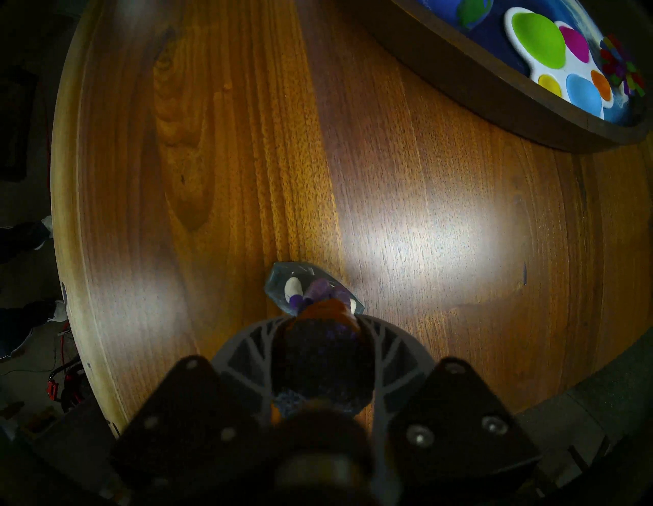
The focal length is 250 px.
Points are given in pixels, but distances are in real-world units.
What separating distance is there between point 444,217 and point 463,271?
0.044 meters

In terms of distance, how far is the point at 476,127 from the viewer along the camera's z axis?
0.172m

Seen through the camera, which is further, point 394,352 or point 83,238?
point 83,238

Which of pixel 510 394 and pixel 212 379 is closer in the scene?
pixel 212 379

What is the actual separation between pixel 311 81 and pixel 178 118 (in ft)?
0.346

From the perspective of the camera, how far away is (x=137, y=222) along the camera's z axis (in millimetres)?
181

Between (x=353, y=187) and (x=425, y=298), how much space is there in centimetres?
9.8

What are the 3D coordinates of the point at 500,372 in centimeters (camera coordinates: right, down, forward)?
(15.1, 10.2, 18.5)

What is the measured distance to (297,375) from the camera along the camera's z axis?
0.288ft

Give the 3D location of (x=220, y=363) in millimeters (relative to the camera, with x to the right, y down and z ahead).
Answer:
(-34, 38, 79)

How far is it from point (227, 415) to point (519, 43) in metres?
0.288

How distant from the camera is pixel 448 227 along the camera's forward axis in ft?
0.582

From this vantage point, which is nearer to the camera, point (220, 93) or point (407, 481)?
point (407, 481)

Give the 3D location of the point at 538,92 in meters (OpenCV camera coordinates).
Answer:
(0.136, -0.100, 0.122)

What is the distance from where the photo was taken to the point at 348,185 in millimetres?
177

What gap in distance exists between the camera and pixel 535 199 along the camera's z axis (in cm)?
17.4

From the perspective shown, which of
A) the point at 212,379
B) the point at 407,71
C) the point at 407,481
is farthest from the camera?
the point at 407,71

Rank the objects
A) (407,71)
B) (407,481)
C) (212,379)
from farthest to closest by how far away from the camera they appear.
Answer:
(407,71), (212,379), (407,481)

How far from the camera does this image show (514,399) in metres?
0.187

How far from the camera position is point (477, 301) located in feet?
0.595

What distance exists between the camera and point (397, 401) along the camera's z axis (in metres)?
0.066

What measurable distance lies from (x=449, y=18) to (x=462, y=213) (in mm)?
131

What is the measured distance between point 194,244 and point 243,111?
0.105 metres
